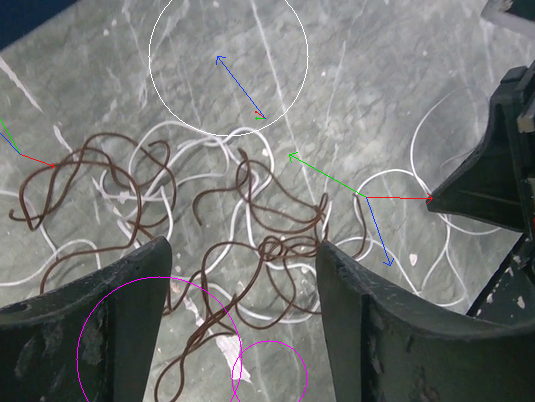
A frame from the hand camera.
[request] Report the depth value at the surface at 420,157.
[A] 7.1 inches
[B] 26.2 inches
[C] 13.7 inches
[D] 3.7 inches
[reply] C
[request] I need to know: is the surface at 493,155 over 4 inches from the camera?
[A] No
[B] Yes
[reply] B
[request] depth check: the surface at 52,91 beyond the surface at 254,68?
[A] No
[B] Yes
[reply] A
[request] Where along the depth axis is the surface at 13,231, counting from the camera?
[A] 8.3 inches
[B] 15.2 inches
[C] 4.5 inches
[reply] A
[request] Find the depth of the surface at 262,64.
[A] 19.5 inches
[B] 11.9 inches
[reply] B
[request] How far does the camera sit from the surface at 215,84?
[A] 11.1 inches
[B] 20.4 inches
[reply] A
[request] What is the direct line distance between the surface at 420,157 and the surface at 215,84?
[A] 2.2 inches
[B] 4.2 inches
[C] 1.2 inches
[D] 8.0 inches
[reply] D
